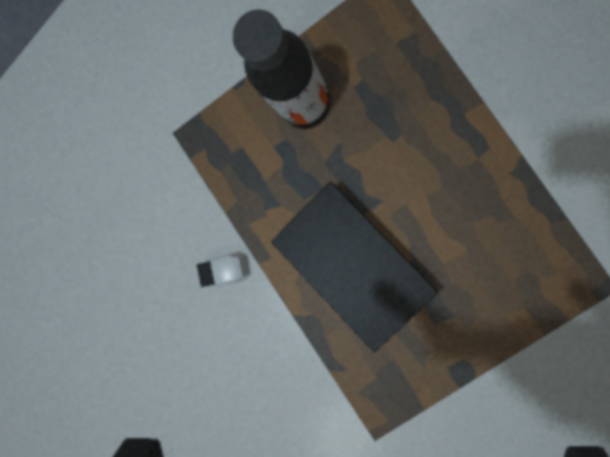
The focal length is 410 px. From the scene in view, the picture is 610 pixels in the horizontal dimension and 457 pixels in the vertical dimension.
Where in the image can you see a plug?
(222, 271)

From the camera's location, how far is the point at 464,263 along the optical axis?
1.043 ft

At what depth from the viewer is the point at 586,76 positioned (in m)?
0.300

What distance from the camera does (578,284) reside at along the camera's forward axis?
0.965 ft

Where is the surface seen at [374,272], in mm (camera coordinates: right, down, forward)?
(58, 36, 312)

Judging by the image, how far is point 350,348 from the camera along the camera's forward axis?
33.9cm

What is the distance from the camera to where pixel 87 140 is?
410mm

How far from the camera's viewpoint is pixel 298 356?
351 millimetres

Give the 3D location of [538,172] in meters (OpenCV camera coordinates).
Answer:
(0.190, -0.044, 0.306)

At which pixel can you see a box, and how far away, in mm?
(353, 266), 316 mm

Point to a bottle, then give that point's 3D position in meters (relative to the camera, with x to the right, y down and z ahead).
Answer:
(282, 69), at (-0.011, -0.097, 0.262)

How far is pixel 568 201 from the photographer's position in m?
0.299

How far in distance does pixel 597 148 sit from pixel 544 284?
115 millimetres

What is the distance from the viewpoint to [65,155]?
41.5 cm
